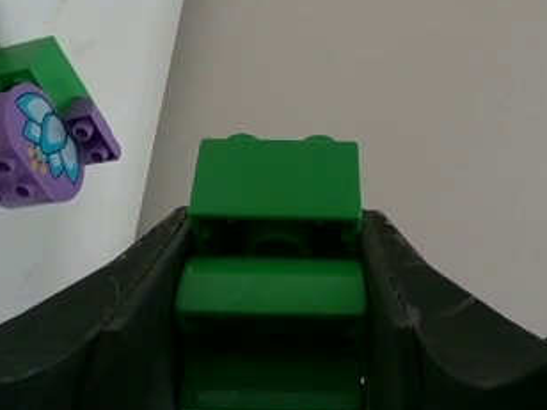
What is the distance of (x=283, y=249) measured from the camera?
134mm

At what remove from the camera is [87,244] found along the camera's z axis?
1.965 feet

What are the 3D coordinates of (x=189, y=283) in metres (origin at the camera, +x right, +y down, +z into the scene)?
(-0.014, 0.013, 0.123)

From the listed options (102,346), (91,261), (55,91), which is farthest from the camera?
(91,261)

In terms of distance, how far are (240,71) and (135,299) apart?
2.402 feet

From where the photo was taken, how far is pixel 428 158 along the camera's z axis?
817 millimetres

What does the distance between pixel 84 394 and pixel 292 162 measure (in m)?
0.075

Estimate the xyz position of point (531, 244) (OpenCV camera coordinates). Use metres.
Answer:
(0.312, 0.047, 0.826)

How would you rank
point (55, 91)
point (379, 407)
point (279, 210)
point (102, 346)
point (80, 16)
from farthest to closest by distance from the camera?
point (80, 16) > point (55, 91) > point (279, 210) > point (379, 407) > point (102, 346)

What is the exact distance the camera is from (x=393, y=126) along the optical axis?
0.814 metres

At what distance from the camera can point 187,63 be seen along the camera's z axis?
80.6 centimetres

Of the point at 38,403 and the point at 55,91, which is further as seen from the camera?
the point at 55,91

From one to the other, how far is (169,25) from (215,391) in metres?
0.648

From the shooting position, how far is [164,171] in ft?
2.671

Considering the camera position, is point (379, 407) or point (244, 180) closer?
point (379, 407)

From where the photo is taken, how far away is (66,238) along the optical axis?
21.00 inches

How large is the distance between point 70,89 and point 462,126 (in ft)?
1.859

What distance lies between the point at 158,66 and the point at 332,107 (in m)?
0.215

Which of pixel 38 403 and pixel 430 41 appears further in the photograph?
pixel 430 41

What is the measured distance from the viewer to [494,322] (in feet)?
0.282

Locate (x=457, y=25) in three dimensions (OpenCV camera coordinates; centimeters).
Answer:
(22.1, -21.5, 80.6)

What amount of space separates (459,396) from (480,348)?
0.073 feet

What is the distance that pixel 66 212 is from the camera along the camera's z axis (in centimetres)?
51.9
